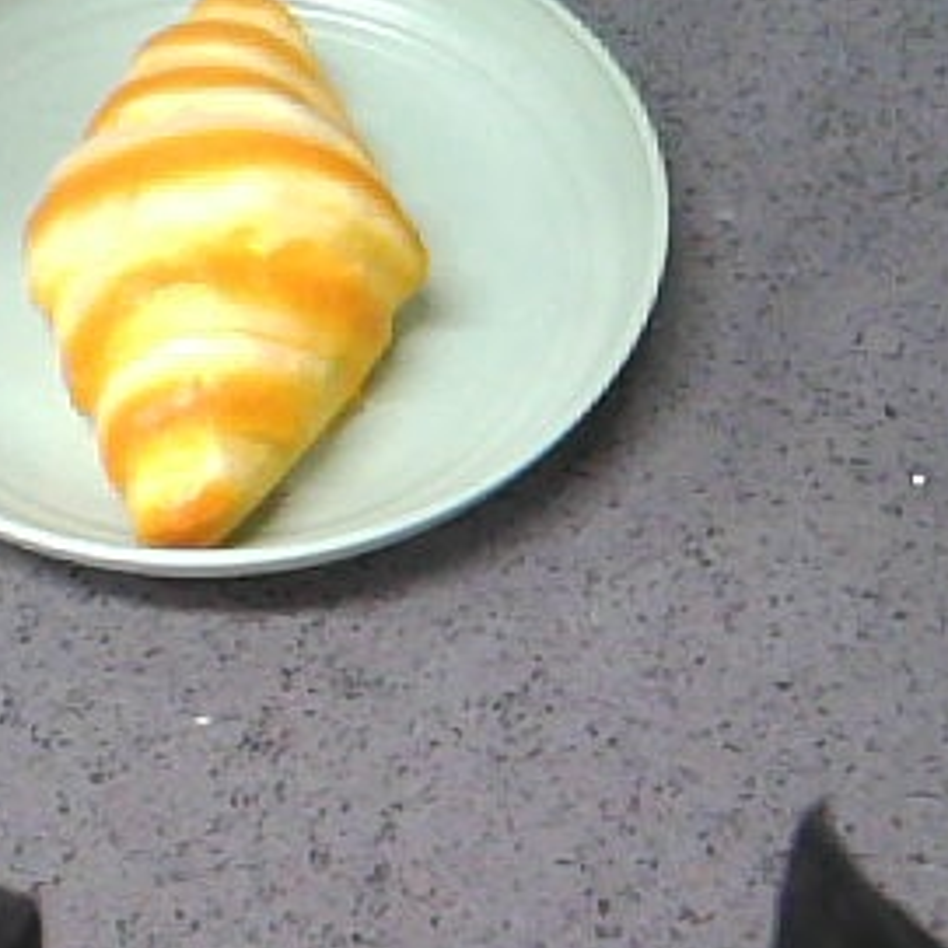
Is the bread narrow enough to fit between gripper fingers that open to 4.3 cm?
no
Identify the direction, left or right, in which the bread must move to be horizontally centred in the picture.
right
